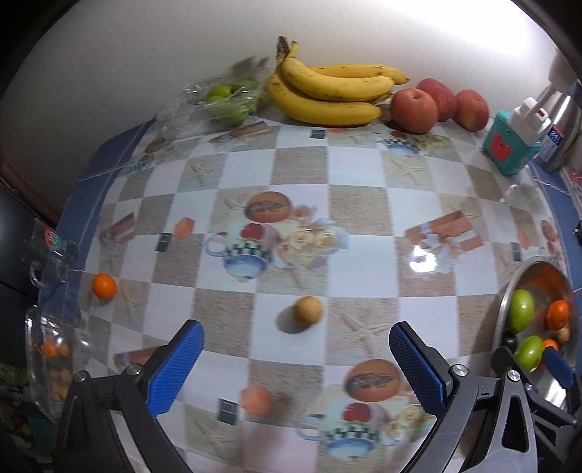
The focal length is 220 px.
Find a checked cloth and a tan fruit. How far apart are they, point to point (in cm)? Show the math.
Checked cloth: at (364, 233), depth ≈ 21.4 cm
Tan fruit: at (307, 309), depth ≈ 17.2 cm
Offset in the image plane ≈ 8.7 cm
Depth offset = 21.4 − 17.2 = 4.2 cm
Straight-line distance = √(offset in the image plane² + depth offset²) = √(8.7² + 4.2²) = 9.7 cm
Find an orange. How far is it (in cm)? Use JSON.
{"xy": [104, 286], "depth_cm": 20.0}
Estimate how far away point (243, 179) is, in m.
0.255
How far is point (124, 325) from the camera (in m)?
0.206
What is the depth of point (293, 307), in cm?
19.6
